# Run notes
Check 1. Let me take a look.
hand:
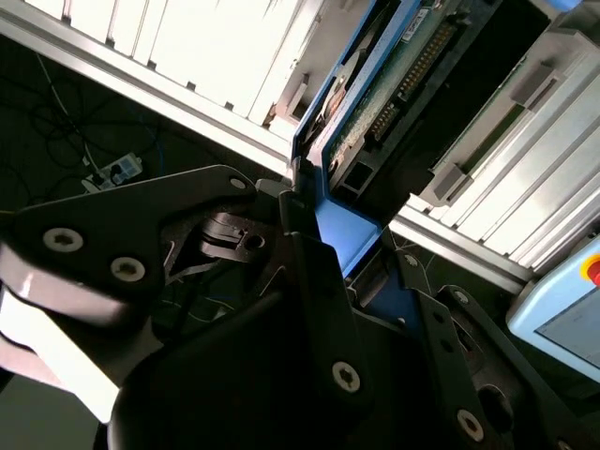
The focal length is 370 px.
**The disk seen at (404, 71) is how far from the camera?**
~11.6 centimeters

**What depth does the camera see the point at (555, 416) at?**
~8.8 centimeters

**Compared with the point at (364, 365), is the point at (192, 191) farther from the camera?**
yes

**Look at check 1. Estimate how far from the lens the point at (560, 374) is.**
~178.1 centimeters

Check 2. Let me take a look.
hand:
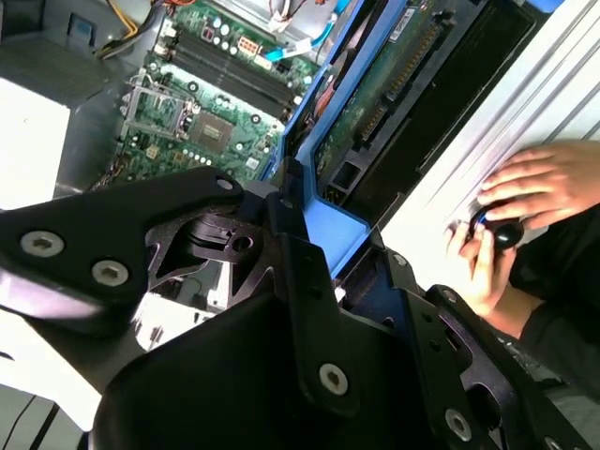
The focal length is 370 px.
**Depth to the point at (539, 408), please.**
~8.8 centimeters

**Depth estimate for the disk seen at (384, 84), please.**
~12.4 centimeters

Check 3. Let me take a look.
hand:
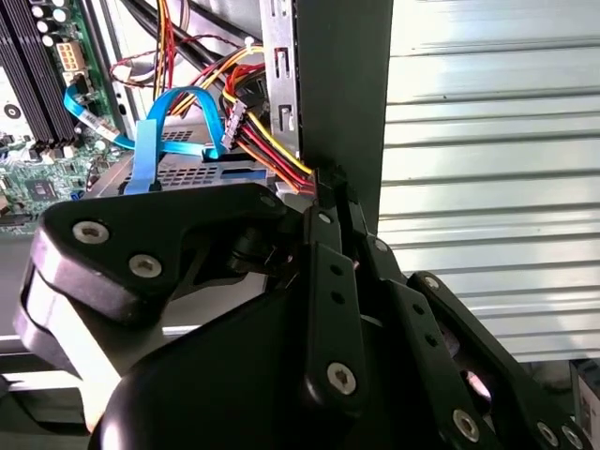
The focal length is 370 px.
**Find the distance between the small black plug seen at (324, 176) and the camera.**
~15.3 centimeters

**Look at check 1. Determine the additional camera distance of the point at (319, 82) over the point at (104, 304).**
~27.4 centimeters

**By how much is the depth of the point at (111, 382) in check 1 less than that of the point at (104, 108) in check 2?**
28.0 centimeters

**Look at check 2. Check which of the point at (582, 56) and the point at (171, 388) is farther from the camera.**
the point at (582, 56)

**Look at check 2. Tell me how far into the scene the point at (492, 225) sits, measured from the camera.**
~47.4 centimeters

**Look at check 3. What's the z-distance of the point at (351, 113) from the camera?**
~15.5 centimeters

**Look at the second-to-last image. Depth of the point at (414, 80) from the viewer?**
~11.7 centimeters

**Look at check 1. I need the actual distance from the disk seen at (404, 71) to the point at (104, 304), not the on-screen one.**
~10.5 centimeters

